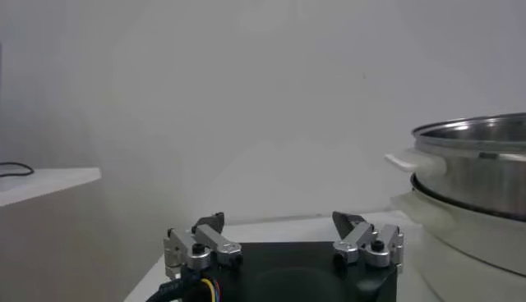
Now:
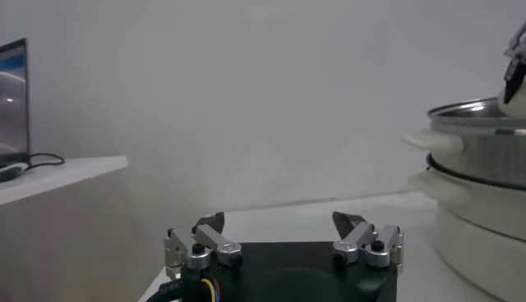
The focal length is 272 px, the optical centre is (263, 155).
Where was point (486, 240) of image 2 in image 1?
[470, 268]
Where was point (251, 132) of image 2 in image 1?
[235, 145]
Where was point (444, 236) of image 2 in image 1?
[428, 261]
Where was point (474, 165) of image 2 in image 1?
[458, 189]
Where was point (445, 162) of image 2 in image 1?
[428, 184]
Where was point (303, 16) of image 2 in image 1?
[290, 29]
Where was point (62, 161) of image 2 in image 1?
[30, 171]
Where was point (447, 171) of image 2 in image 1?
[431, 193]
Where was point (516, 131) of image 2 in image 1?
[500, 156]
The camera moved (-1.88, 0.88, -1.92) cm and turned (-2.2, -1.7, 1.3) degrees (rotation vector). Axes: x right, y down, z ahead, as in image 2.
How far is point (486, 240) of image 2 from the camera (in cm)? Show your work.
In image 1: (470, 268)
Lens distortion: small
Corrected for the turn = (470, 268) rotated by (2.2, 1.7, -1.3) degrees = (482, 254)
Shift in y = 254 - 240 = 14 px
Pixels from centre = 254 - 155 = 99 px
Depth = (focal length · move down - pixels from centre · move ahead) / shift = (272 · 0.88 - 99 · (-1.92)) / 14 = (239.36 - (-190.08)) / 14 = 429.44 / 14 = 30.7 cm
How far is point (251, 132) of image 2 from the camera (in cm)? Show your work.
In image 1: (235, 145)
Lens distortion: small
Corrected for the turn = (235, 145) rotated by (2.2, 1.7, -1.3) degrees = (243, 135)
Shift in x = 243 - 251 = -8 px, too small to triangulate
Depth by eye ≈ 67.1 cm
